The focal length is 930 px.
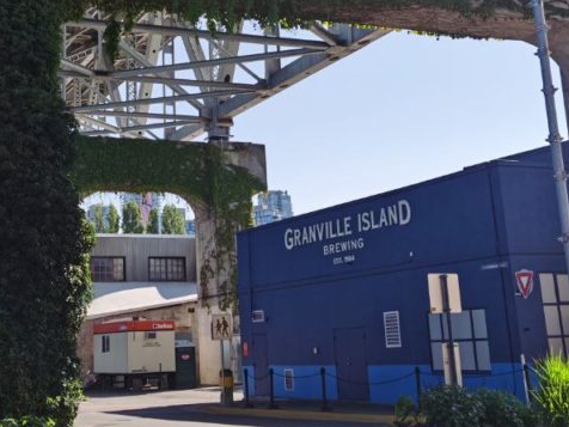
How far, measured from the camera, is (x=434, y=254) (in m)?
23.0

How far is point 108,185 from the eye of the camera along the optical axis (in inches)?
1384

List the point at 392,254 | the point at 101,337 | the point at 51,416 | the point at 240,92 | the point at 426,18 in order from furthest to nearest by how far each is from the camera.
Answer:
the point at 101,337, the point at 240,92, the point at 392,254, the point at 426,18, the point at 51,416

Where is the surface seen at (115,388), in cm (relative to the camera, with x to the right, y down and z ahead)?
(-781, 800, 4316)

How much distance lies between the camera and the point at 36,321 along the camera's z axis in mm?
13776

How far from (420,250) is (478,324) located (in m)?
2.68

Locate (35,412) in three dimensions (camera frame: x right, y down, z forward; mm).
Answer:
(-3630, 2879, 13578)

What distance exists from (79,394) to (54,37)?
18.8 feet

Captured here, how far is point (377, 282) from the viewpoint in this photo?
25.2 m

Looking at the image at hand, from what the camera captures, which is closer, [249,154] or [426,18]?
[426,18]

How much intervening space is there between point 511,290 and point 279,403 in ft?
32.6

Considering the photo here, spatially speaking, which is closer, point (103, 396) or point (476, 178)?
point (476, 178)

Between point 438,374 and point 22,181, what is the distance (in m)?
12.2

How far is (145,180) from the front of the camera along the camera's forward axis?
117 feet

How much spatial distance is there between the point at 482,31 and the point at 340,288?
8.68 metres

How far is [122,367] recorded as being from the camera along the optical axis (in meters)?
41.6

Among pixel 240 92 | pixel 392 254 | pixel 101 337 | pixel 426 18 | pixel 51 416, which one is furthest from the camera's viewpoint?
pixel 101 337

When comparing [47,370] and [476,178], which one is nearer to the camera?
[47,370]

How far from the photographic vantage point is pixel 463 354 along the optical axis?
2213 cm

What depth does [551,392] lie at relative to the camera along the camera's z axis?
1367 centimetres

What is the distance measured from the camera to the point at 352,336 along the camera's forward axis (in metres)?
26.1

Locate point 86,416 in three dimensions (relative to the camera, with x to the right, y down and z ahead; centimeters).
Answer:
(-522, 532, 2467)

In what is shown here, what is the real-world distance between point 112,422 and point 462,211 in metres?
9.66
